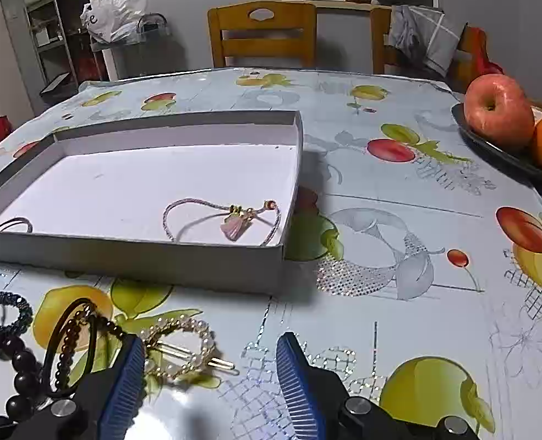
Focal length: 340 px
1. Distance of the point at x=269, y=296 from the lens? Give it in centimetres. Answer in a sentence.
From where the picture was taken, the point at x=269, y=296 is about 18.6 cm away.
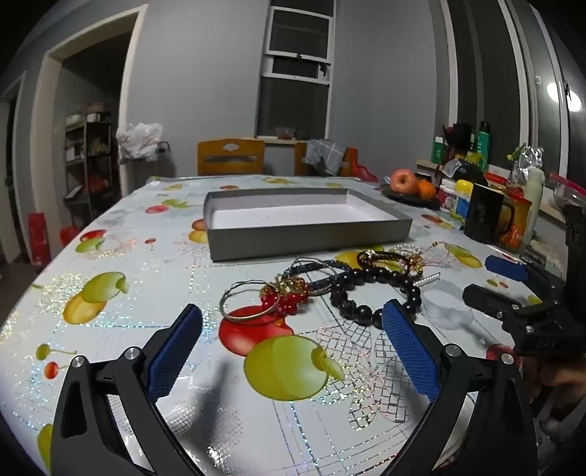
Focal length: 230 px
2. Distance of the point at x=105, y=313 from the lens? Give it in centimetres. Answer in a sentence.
From where the picture was taken, the point at x=105, y=313 is about 13.8 cm away.
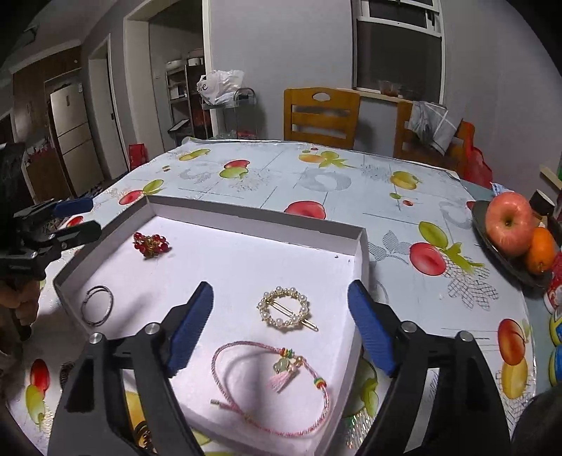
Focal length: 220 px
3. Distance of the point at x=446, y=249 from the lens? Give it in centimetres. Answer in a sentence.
From where the picture was taken, the point at x=446, y=249 is about 21.4 cm away.
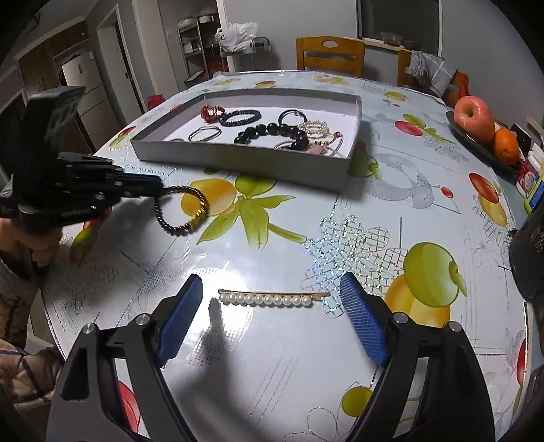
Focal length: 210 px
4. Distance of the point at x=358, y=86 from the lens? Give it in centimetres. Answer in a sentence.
From where the picture was taken, the point at x=358, y=86 is about 41.8 cm away.
